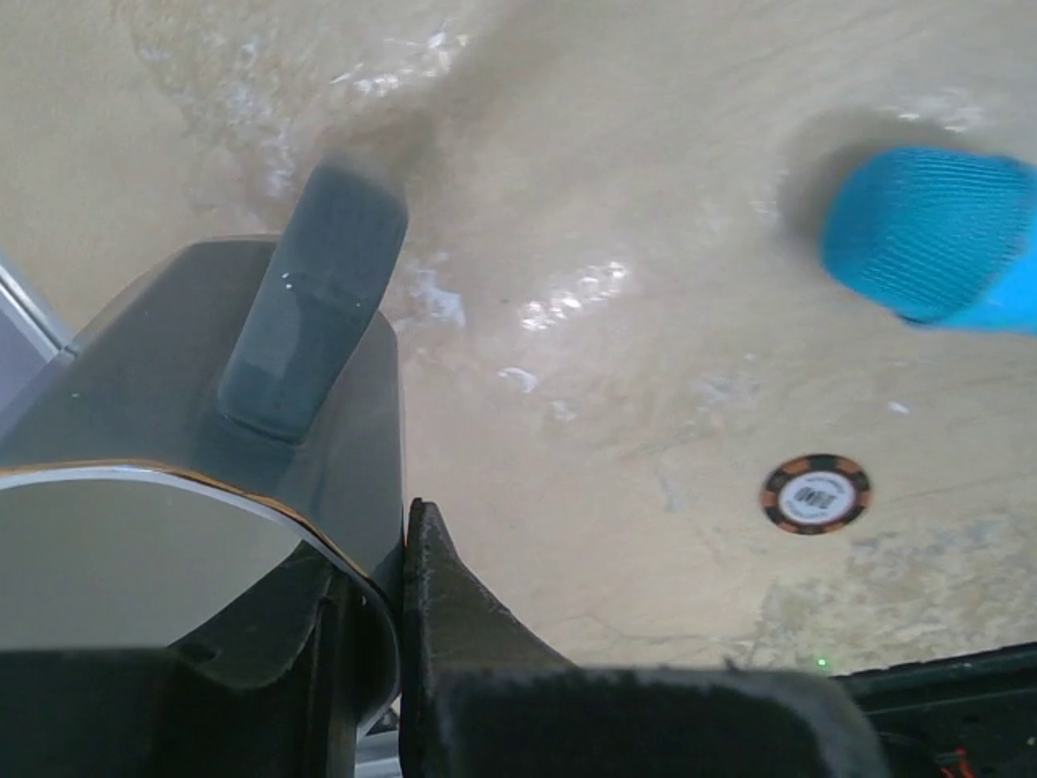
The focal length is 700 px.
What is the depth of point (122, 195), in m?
0.262
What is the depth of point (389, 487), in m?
0.126
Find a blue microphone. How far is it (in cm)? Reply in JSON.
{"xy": [960, 242], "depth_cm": 17.7}
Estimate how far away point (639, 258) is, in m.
0.240
